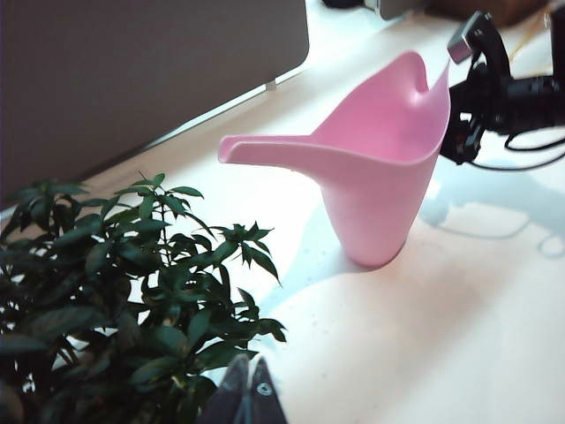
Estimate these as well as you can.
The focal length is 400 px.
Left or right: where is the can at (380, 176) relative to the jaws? It's right for the can at (380, 176).
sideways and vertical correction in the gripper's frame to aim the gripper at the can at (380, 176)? The gripper should go 91 millimeters to the right and 72 millimeters down.
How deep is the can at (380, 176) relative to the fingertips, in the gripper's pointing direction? Approx. 281 millimeters.
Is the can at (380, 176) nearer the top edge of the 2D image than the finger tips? Yes.
